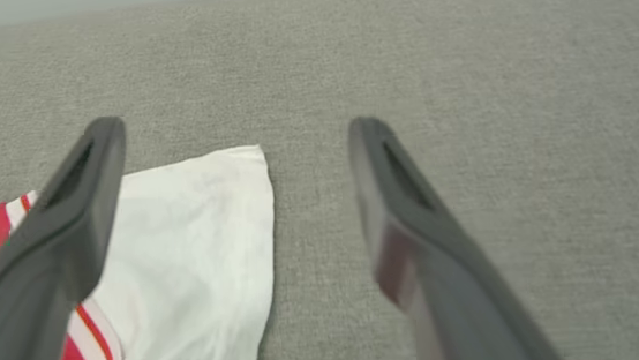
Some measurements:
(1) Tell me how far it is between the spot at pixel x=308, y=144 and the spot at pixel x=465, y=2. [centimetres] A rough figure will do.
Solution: Somewhere around 17 centimetres.
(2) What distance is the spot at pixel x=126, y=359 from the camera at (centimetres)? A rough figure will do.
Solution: It's roughly 21 centimetres from the lens.
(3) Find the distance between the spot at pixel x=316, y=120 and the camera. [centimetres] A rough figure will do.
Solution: Estimated at 31 centimetres.
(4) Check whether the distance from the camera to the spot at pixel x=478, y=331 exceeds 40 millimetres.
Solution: yes
